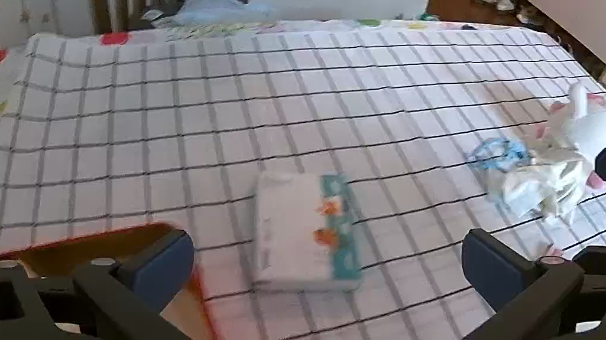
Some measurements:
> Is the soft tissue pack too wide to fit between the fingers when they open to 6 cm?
yep
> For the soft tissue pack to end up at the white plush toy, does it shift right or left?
right
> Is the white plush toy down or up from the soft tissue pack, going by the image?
up
